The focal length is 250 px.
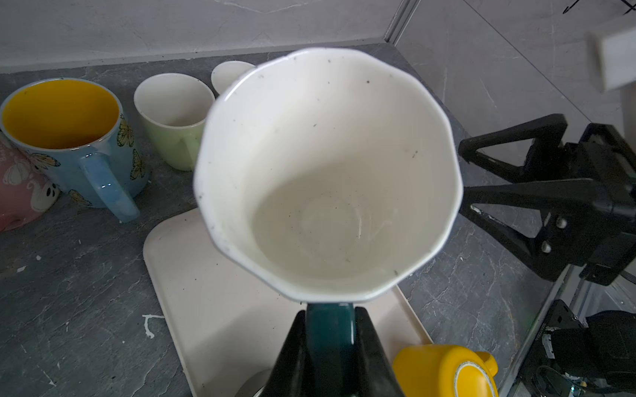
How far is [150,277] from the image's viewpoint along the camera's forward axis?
296 millimetres

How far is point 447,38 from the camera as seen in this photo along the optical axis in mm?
660

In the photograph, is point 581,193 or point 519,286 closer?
point 581,193

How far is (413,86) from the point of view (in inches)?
3.10

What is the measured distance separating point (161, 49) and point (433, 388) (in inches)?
24.96

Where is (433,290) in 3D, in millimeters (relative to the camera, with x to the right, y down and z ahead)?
(192, 141, 411)

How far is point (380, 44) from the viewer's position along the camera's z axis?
0.718m

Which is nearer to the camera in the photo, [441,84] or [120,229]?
[120,229]

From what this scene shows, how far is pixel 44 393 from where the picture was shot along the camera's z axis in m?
0.251

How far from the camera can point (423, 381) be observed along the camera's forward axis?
0.275 m

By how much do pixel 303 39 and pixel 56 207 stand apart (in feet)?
1.829

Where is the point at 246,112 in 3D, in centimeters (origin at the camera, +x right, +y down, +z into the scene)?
(-2.3, -2.6, 8.1)

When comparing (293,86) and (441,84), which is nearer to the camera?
(293,86)

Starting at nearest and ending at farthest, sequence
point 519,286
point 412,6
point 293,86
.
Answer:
point 293,86, point 519,286, point 412,6

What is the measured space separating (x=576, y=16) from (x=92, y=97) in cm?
81.7

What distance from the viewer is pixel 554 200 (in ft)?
0.450

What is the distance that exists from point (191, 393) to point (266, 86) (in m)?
0.315

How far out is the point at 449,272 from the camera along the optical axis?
0.434 metres

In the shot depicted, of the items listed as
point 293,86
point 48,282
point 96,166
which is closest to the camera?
point 293,86

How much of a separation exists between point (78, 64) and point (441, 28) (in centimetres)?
80.9

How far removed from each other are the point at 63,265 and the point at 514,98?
2.876 feet

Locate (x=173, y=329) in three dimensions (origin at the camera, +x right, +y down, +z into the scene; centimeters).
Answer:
(-15.2, 12.9, 28.6)

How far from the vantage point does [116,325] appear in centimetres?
28.4
